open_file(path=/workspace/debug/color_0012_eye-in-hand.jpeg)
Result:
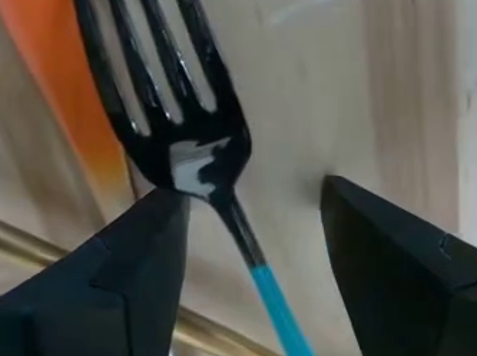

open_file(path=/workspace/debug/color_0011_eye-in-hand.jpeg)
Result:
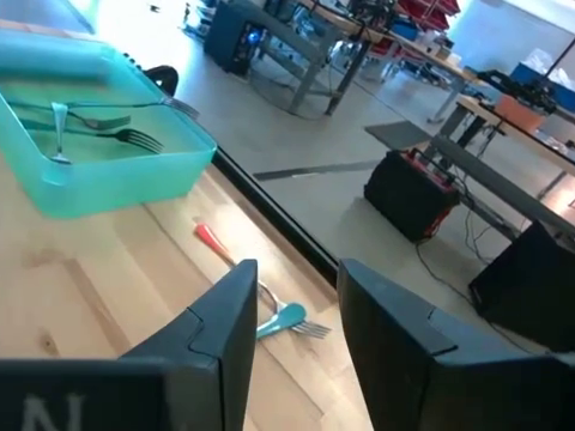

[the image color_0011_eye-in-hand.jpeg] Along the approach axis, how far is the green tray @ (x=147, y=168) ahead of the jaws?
about 26.7 centimetres
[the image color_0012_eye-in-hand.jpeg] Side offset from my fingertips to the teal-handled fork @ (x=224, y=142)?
1.0 centimetres left
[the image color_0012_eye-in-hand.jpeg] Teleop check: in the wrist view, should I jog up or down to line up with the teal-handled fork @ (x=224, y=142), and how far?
1.8 centimetres up
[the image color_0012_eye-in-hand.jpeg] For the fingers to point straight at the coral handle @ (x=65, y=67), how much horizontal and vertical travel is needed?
4.1 centimetres left and 3.3 centimetres up
